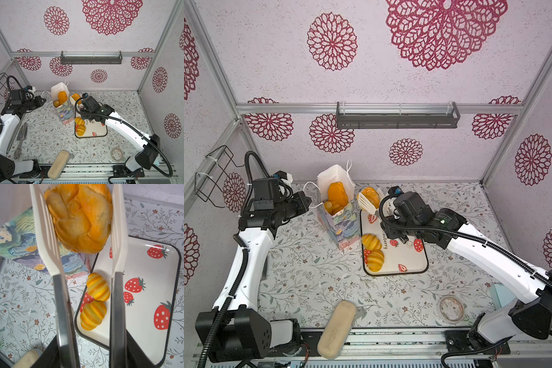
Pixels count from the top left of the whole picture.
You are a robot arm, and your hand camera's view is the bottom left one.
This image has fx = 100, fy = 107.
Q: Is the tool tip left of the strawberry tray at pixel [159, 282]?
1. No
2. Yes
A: 2. Yes
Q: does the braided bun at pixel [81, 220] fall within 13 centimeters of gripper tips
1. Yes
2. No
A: 1. Yes
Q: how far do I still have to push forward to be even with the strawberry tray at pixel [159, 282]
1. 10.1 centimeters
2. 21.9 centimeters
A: 2. 21.9 centimeters
